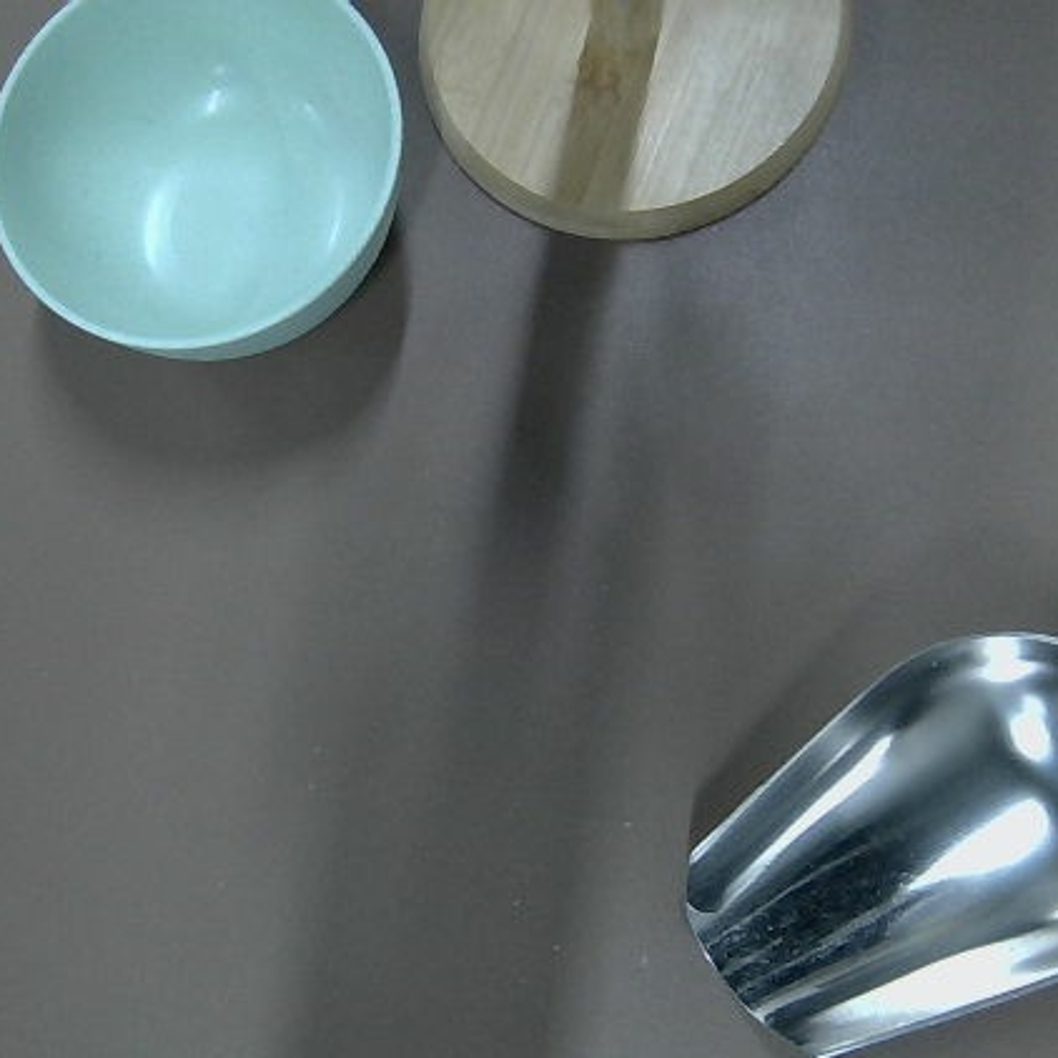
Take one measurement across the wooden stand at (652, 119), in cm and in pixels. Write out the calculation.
True size: about 13.3 cm
Endpoints: (434, 119), (823, 119)
Size in the image = 823 - 434 = 389 px
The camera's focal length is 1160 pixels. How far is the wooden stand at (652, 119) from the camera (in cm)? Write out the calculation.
Depth = focal length * true size / size in the image = 1160 * 13.3 / 389 = 39.7 cm
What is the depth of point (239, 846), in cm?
38.6
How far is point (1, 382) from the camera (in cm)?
41.9
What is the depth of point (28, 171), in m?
0.380
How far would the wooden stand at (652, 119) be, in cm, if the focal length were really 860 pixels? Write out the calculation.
Depth = focal length * true size / size in the image = 860 * 13.3 / 389 = 29.4 cm
